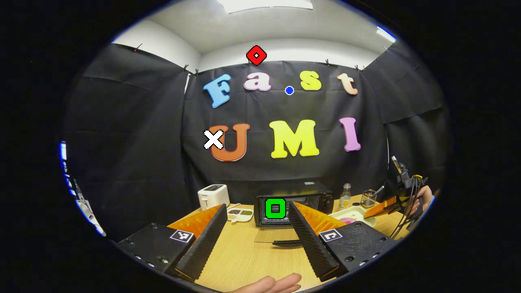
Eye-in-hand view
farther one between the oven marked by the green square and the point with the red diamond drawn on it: The point with the red diamond drawn on it.
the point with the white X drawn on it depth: 910 millimeters.
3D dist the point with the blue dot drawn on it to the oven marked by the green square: 943 millimeters.
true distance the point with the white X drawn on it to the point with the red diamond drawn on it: 1206 millimeters.
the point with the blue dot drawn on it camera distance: 919 millimeters.
